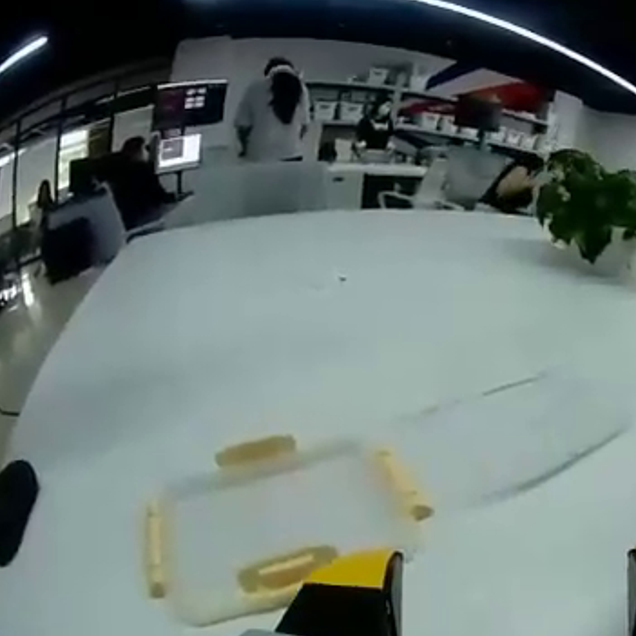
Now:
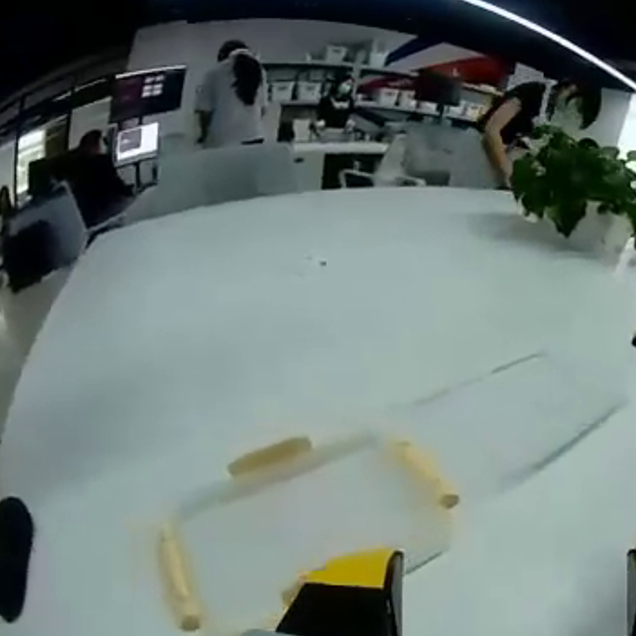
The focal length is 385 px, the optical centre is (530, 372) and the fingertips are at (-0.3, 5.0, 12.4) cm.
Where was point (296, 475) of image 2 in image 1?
[276, 473]
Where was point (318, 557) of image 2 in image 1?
[287, 548]
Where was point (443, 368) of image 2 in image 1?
[443, 385]
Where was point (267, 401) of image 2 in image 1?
[265, 403]
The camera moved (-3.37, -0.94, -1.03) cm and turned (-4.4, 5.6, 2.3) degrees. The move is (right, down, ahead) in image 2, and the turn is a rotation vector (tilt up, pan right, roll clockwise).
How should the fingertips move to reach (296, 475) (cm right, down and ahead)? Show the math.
Same point in image 1: (276, 473)
Lens distortion: too large to triangulate
Estimated depth ≈ 22.1 cm
Right of the camera ≈ -16.1 cm
Down from the camera ≈ 7.1 cm
From the fingertips = (right, down, depth) − fingertips = (-16.1, 7.1, 22.1) − (-0.3, 5.0, 12.4) = (-15.8, 2.1, 9.7) cm
Between the fingers? no
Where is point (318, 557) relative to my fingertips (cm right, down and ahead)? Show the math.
Same point in image 1: (287, 548)
Lens distortion: too large to triangulate
Estimated depth ≈ 18.2 cm
Right of the camera ≈ -12.5 cm
Down from the camera ≈ 10.9 cm
From the fingertips = (right, down, depth) − fingertips = (-12.5, 10.9, 18.2) − (-0.3, 5.0, 12.4) = (-12.2, 5.9, 5.8) cm
Between the fingers? no
